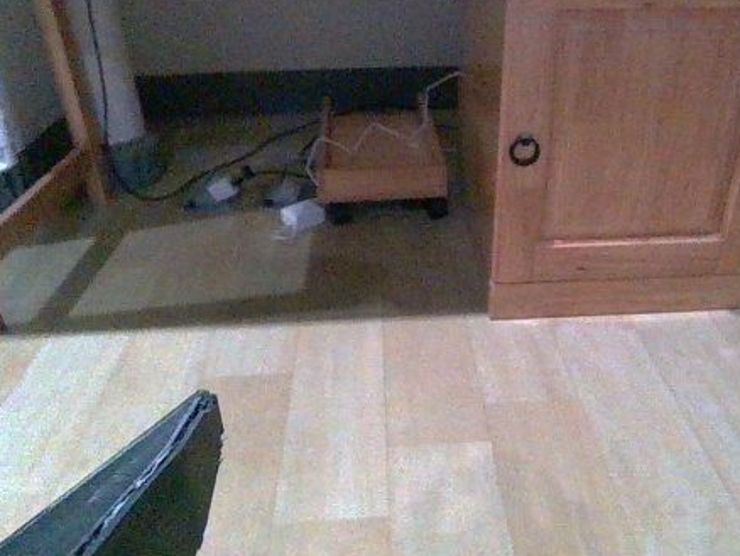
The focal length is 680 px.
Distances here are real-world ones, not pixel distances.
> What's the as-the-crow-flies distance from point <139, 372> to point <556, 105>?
It's about 683mm.
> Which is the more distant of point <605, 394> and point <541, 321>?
Point <541, 321> is further away.
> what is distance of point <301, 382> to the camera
942mm, roughly.
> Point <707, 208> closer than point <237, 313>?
Yes.
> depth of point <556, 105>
That's 867mm.
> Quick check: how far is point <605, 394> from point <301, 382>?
Straight line: 415mm.
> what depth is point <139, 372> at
Maybe 979mm.
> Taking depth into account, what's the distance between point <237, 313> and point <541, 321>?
Best guess: 479mm.
